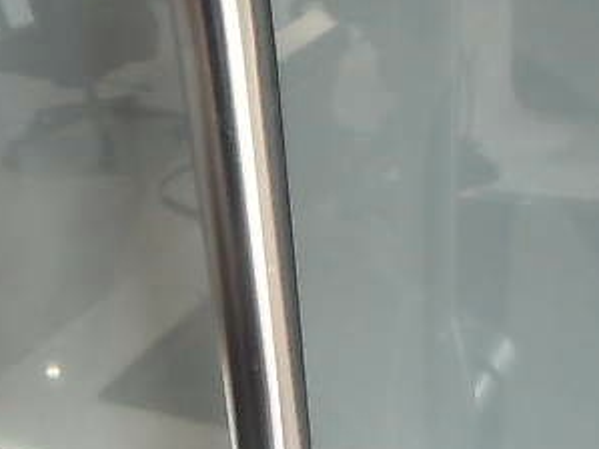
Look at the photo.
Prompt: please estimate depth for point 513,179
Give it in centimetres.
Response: The camera is 28 centimetres from point 513,179.

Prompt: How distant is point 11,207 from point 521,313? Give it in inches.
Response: Around 8 inches, point to point.

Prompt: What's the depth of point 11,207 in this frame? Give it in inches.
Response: 15 inches, roughly.

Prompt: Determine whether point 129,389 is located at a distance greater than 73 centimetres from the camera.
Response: Nope

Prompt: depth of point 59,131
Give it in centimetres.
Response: Depth: 35 centimetres.

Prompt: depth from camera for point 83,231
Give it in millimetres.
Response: It's roughly 371 millimetres from the lens.

